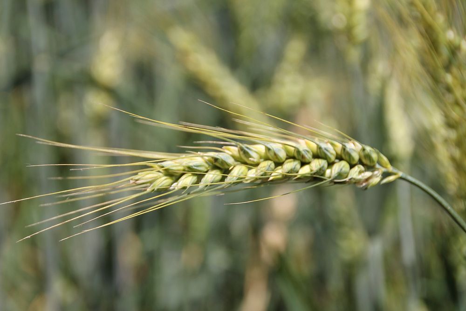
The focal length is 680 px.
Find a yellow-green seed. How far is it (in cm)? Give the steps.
Position in the image: (146, 177)
Edge pixels: (130, 181), (162, 173)
Size in pixels = √((162 - 130)² + (181 - 173)²) = 33 px
Physical size ≈ 1.0 cm
Distance = focal length × physical size / size in pixels = 680 × 1.0 / 33 = 20.6 cm
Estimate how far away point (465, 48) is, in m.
0.251
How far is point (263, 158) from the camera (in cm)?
22.8
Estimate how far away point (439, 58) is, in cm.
25.4
